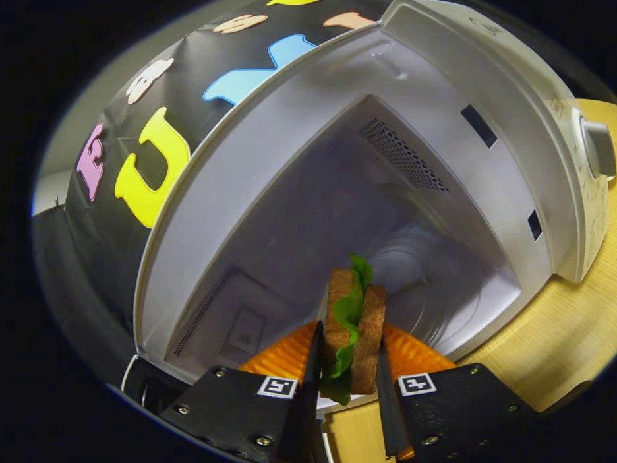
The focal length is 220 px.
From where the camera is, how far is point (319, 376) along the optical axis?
0.077 m

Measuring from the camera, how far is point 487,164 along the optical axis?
0.062 m

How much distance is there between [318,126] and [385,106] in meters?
0.027

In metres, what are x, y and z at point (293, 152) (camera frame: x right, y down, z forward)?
(-0.006, -0.031, 0.070)

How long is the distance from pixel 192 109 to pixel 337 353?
0.628 m

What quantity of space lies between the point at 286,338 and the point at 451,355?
0.425ft

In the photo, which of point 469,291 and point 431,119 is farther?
point 469,291

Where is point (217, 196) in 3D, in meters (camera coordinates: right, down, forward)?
(-0.037, -0.015, 0.077)

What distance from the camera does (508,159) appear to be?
0.058 metres

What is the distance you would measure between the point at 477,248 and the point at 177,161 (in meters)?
0.592

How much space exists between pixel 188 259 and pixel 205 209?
3.2cm

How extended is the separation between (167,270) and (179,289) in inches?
0.56

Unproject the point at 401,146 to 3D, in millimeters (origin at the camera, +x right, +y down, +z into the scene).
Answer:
(42, -47, 85)

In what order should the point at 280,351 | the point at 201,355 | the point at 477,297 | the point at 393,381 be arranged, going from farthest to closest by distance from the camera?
the point at 201,355
the point at 477,297
the point at 280,351
the point at 393,381

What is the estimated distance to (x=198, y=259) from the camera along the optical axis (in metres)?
0.090

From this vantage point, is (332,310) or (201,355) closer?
(332,310)

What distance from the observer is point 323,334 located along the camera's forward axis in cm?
11.1

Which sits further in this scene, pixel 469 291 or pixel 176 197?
pixel 469 291

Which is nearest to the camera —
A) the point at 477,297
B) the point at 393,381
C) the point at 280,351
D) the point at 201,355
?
the point at 393,381

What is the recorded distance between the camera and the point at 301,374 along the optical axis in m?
0.073

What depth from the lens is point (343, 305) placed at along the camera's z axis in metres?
0.108

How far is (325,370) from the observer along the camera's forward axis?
0.091 metres

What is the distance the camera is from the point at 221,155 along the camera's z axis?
71 millimetres
